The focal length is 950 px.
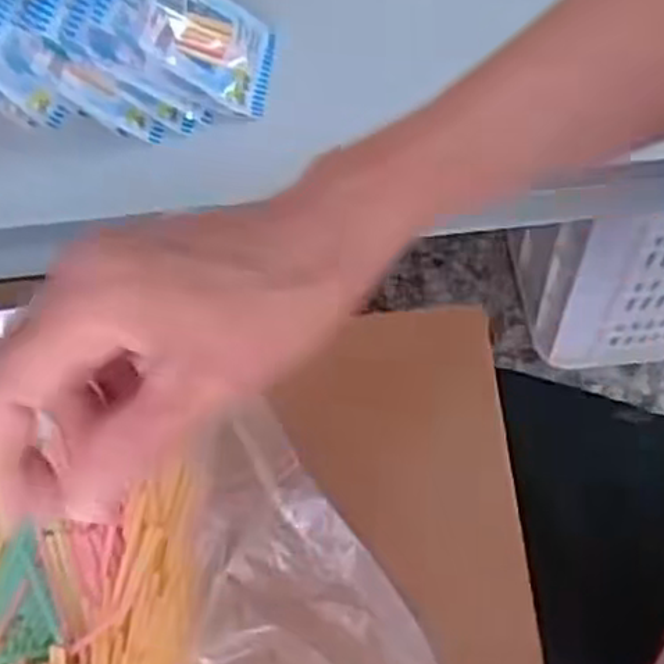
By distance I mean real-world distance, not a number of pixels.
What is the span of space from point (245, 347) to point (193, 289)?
2.3cm

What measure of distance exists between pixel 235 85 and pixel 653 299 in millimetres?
694

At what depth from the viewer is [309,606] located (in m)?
0.355

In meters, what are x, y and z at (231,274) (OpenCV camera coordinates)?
(-0.028, -0.016, 0.266)

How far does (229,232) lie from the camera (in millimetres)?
271

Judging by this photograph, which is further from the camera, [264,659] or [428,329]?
[428,329]

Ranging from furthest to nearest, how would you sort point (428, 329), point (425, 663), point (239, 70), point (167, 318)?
point (239, 70)
point (428, 329)
point (425, 663)
point (167, 318)

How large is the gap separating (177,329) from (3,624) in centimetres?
27.0

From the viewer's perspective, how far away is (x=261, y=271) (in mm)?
270

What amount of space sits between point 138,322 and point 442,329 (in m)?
0.190

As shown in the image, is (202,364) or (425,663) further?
(425,663)

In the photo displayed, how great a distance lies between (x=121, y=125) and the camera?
500mm

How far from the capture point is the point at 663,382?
3.918ft

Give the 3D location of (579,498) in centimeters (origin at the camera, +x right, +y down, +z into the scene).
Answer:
(14.1, 9.4, 55.4)

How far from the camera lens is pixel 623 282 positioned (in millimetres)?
1034

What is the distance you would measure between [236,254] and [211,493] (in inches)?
5.08

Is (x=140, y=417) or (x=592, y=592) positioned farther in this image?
(x=592, y=592)

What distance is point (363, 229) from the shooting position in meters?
0.283

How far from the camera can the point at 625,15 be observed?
1.075 ft

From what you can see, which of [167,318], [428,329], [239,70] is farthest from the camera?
[239,70]

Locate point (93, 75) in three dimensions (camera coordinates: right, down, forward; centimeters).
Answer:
(-12.5, -13.4, 48.4)

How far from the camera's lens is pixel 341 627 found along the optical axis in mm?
353
